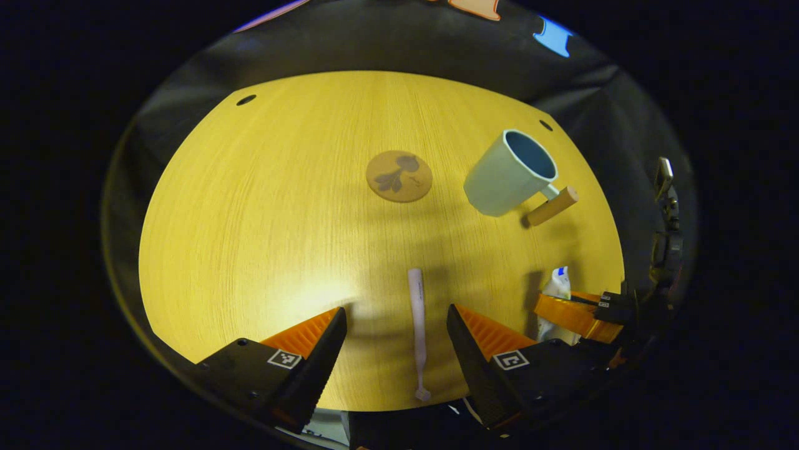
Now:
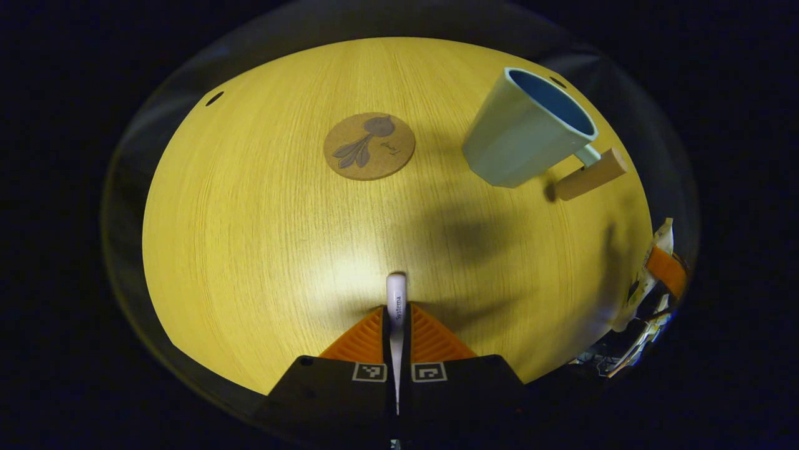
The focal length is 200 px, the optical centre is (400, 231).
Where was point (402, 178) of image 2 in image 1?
[423, 204]
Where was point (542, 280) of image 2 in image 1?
[519, 284]
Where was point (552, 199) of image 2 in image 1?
[526, 225]
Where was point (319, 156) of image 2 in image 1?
[362, 178]
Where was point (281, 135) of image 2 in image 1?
[327, 154]
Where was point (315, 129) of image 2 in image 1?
[358, 156]
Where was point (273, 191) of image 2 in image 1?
[321, 200]
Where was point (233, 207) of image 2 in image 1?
[277, 207]
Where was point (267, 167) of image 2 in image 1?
[315, 178]
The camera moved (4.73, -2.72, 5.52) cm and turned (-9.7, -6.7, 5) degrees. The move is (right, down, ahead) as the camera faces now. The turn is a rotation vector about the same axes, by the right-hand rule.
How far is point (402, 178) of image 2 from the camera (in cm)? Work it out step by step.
Same point in image 1: (423, 204)
Lens distortion: too large to triangulate
Depth: about 16.4 cm
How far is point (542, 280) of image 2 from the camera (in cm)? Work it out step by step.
Same point in image 1: (519, 284)
Lens distortion: too large to triangulate
Depth: about 15.5 cm
